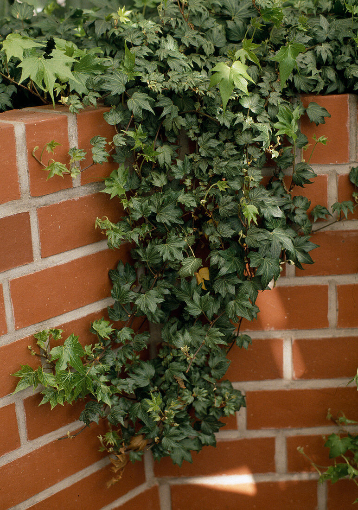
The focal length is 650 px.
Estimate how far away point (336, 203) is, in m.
1.05
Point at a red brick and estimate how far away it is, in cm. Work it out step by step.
Position in the image: (225, 459)
Edge pixels: (154, 470), (274, 452)
Apparent span = √((274 − 154)² + (470 − 452)²) = 121 px
Real span ≈ 21.5 cm
Distance from the camera = focal length × real span / apparent span = 650 × 21.5 / 121 = 115.5 cm
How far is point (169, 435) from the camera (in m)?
1.03
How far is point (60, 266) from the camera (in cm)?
97.1
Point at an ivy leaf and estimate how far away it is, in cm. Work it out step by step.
Position in the image: (47, 70)
Edge pixels: (21, 72), (70, 69)
Apparent span = √((70 − 21)² + (72 − 69)²) = 49 px
Real span ≈ 6.9 cm
Distance from the camera = focal length × real span / apparent span = 650 × 6.9 / 49 = 91.5 cm
